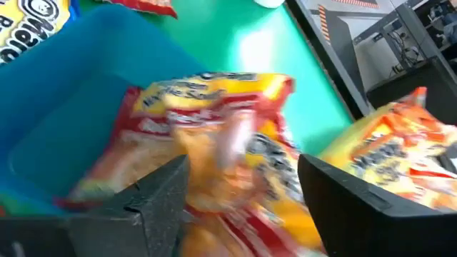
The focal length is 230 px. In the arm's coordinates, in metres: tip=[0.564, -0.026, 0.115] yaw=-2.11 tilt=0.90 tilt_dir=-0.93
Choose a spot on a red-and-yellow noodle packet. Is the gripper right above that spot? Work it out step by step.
Red-and-yellow noodle packet: pixel (215, 153)
Spot straight below the gripper: (233, 173)
Gap right in the picture ≈ -0.012 m
Gap up in the picture ≈ 0.009 m
Picture right, in the arm's axes = (cos(yaw), sin(yaw)) = (cos(-2.11), sin(-2.11)) = (-0.513, -0.858)
Picture up, in the arm's axes = (-sin(yaw), cos(yaw)) = (0.858, -0.513)
Move = gap right × picture right + gap up × picture up = -0.012 × (-0.513, -0.858) + 0.009 × (0.858, -0.513) = (0.014, 0.006) m
Goal = tip + move = (0.564, -0.026) + (0.014, 0.006) = (0.578, -0.020) m
Distance to move = √(0.014² + 0.006²) = 0.015 m
Lined up (within 0.02 m)? 0.015 < 0.02, so yes
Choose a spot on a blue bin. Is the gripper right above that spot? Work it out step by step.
Blue bin: pixel (65, 135)
Spot straight below the gripper: (233, 173)
Gap right in the picture ≈ -0.095 m
Gap up in the picture ≈ 0.035 m
Picture right, in the arm's axes = (cos(yaw), sin(yaw)) = (cos(-2.11), sin(-2.11)) = (-0.513, -0.858)
Picture up, in the arm's axes = (-sin(yaw), cos(yaw)) = (0.858, -0.513)
Move = gap right × picture right + gap up × picture up = -0.095 × (-0.513, -0.858) + 0.035 × (0.858, -0.513) = (0.079, 0.064) m
Goal = tip + move = (0.564, -0.026) + (0.079, 0.064) = (0.643, 0.038) m
Distance to move = √(0.079² + 0.064²) = 0.102 m
Lined up (within 0.02 m)? 0.102 ≥ 0.02, so no
